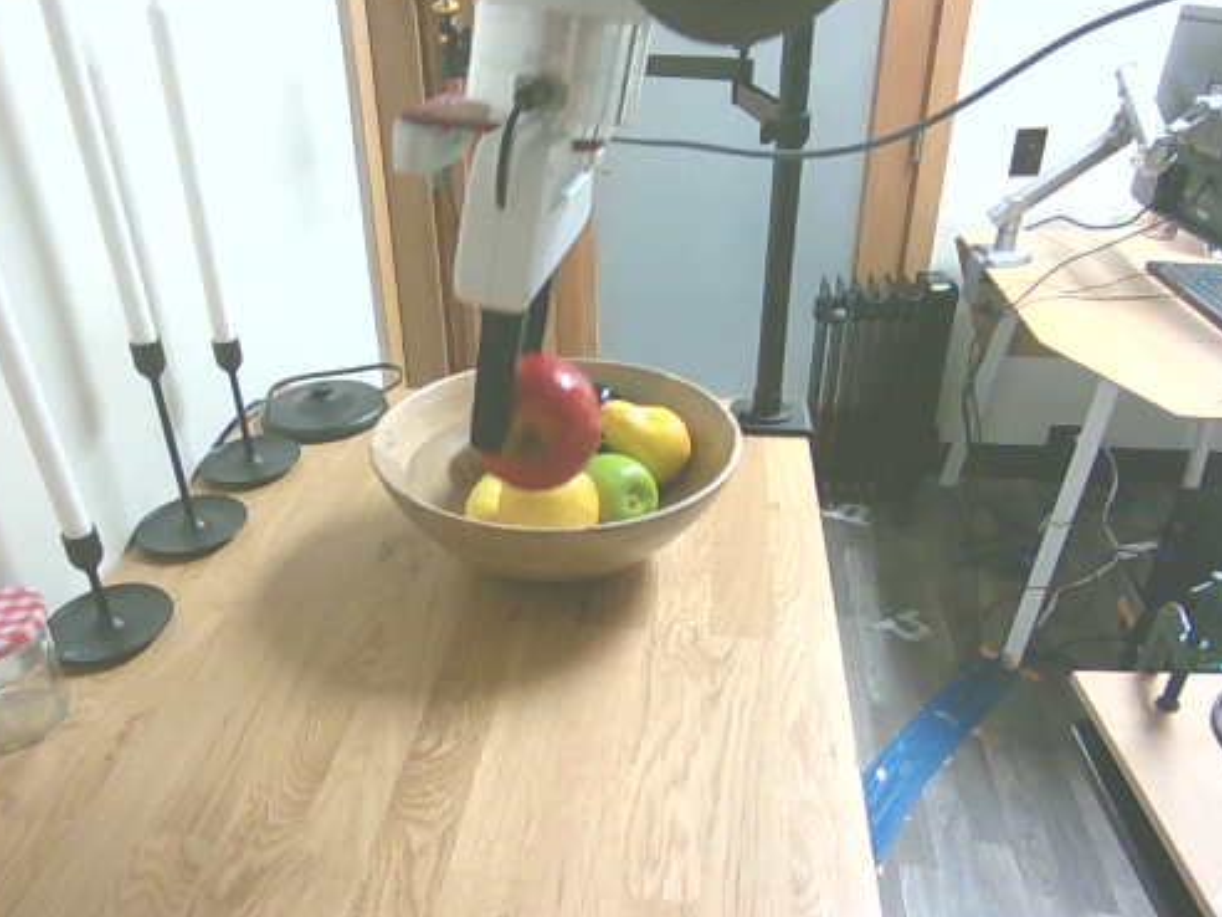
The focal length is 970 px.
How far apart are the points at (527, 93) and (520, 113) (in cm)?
1.1
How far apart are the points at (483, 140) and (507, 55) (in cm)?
5.7
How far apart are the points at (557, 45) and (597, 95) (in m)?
0.030
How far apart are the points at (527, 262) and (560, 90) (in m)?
0.088
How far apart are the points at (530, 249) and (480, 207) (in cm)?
2.9
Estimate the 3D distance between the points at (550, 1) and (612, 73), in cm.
4.4
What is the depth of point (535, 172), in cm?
42.5
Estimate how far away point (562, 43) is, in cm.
44.7
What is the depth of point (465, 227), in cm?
43.8
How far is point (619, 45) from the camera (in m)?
0.454
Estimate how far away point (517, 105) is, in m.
0.416
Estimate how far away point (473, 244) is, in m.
0.440
